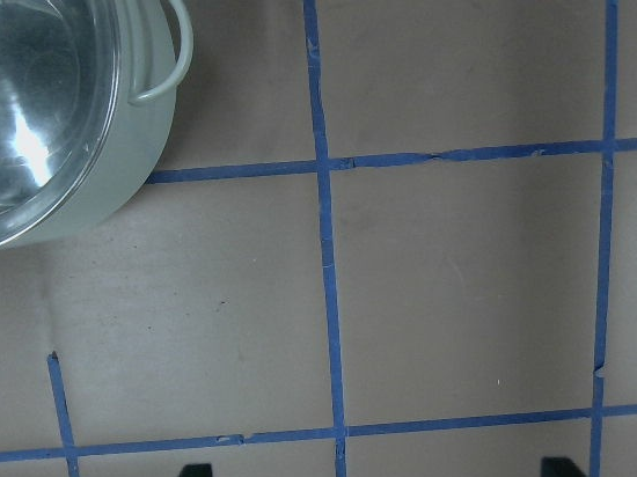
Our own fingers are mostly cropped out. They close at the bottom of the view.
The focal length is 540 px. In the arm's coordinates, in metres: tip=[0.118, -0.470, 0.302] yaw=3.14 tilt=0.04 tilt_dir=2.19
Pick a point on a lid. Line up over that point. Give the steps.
Lid: at (38, 68)
Going straight down, the gripper lands at: (339, 294)
Offset right in the image ≈ -0.210 m
Offset up in the image ≈ 0.177 m
Image right, in the arm's axes = (cos(yaw), sin(yaw)) = (cos(3.14), sin(3.14)) = (-1.000, 0.002)
Image up, in the arm's axes = (-sin(yaw), cos(yaw)) = (-0.002, -1.000)
Move = offset right · image right + offset up · image up = -0.210 · (-1.000, 0.002) + 0.177 · (-0.002, -1.000) = (0.210, -0.177) m
Goal = tip + move = (0.118, -0.470) + (0.210, -0.177) = (0.328, -0.647) m
Length of the move = √(0.210² + (-0.177)²) = 0.275 m
Lined up before the move (within 0.02 m)? 0.275 ≥ 0.02, so no
